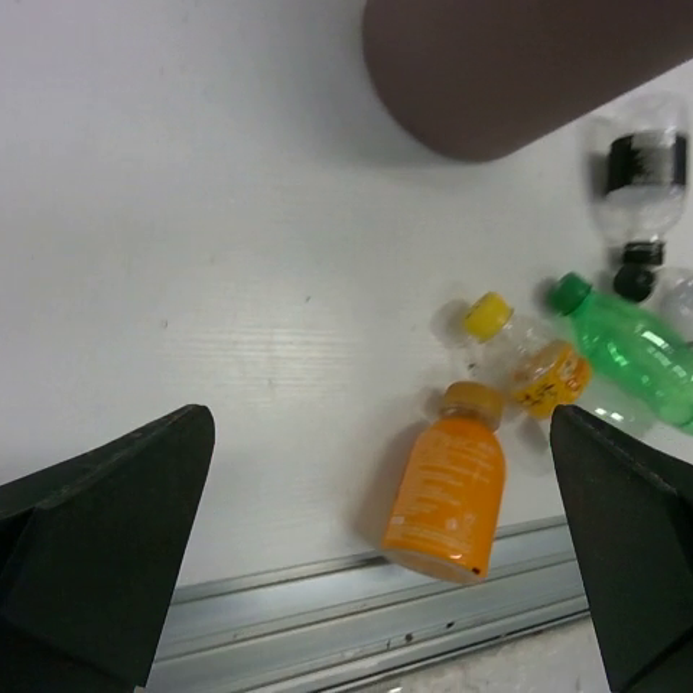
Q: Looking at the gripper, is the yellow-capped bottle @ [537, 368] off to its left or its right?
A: right
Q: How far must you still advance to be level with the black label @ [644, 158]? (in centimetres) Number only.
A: 31.0
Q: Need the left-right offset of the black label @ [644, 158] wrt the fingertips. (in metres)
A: 0.194 to the right
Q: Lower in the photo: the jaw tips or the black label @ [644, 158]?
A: the jaw tips
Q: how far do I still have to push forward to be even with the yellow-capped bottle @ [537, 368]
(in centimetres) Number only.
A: 14.7
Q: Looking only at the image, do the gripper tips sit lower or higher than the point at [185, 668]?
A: higher
